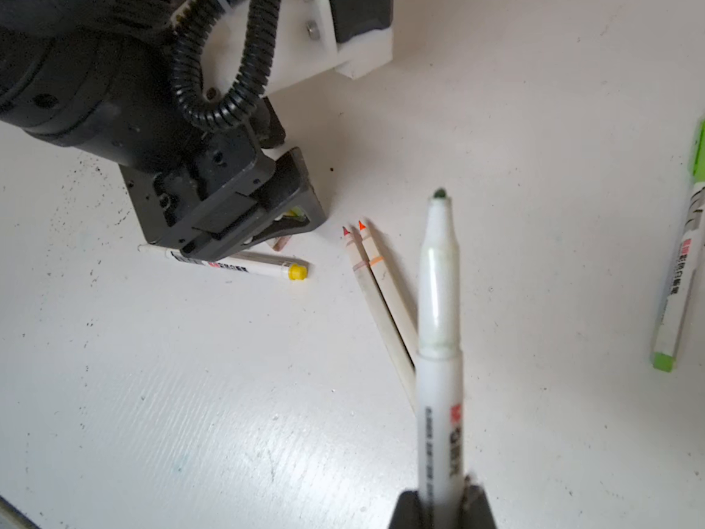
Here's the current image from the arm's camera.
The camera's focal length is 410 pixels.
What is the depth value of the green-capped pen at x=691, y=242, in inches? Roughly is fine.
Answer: 7 inches.
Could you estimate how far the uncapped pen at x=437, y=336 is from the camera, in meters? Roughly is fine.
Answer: 0.08 meters.
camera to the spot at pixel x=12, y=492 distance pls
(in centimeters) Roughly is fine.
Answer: 33 centimeters.
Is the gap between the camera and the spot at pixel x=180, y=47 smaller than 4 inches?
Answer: No.
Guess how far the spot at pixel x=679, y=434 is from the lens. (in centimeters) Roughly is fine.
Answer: 18 centimeters.
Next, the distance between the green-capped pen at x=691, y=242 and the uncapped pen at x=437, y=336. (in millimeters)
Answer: 201 millimeters.
